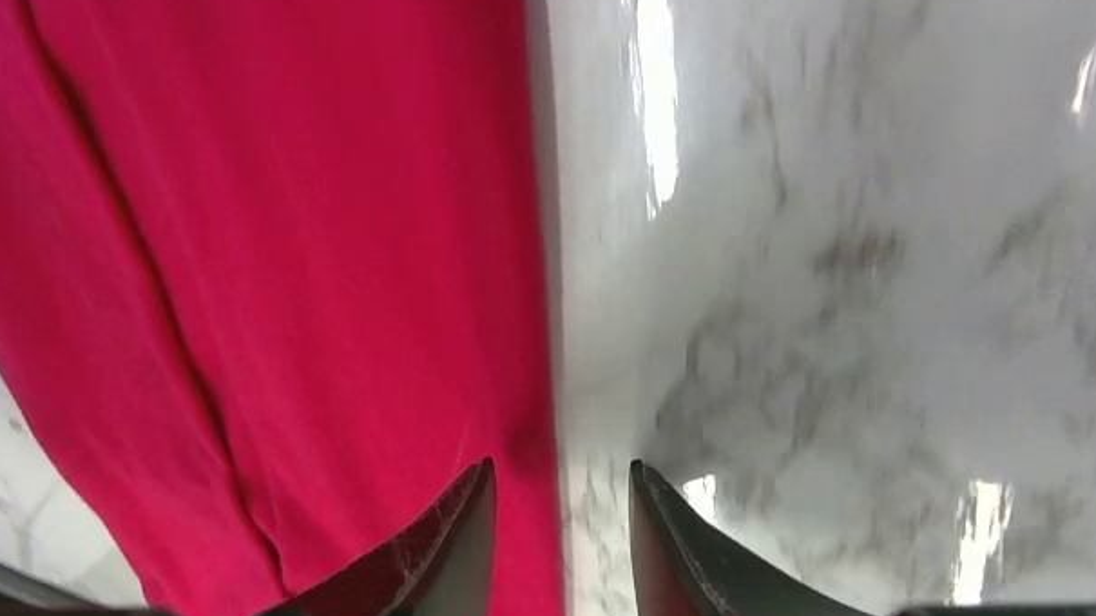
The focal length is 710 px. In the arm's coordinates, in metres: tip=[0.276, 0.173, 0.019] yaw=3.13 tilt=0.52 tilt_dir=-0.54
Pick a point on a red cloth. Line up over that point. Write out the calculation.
Red cloth: at (269, 258)
Where the gripper would land: (579, 454)
Error right in the image ≈ -0.075 m
Error up in the image ≈ 0.034 m
Image right, in the arm's axes = (cos(yaw), sin(yaw)) = (cos(3.13), sin(3.13)) = (-1.000, 0.012)
Image up, in the arm's axes = (-sin(yaw), cos(yaw)) = (-0.012, -1.000)
Move = error right × image right + error up × image up = -0.075 × (-1.000, 0.012) + 0.034 × (-0.012, -1.000) = (0.075, -0.035) m
New position = tip + move = (0.276, 0.173) + (0.075, -0.035) = (0.351, 0.138) m
Distance to move = √(0.075² + (-0.035)²) = 0.083 m
Lined up before the move (within 0.02 m)? 0.083 ≥ 0.02, so no
